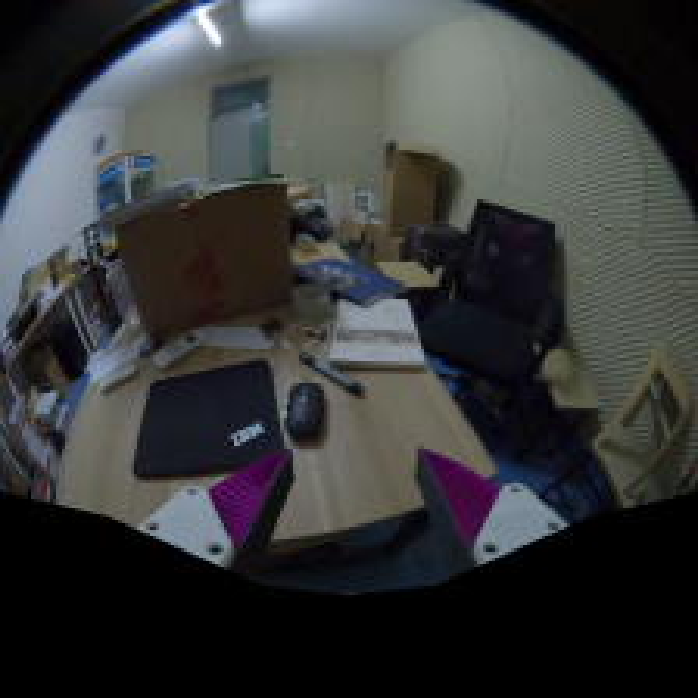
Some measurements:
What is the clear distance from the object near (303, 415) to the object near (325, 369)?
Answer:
~44 mm
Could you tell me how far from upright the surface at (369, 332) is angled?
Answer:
~88°
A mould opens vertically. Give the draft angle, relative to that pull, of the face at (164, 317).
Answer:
~2°
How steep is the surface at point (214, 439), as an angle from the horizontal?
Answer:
~1°
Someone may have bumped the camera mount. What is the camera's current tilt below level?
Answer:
~38°
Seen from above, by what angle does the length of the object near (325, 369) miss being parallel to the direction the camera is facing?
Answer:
~50°
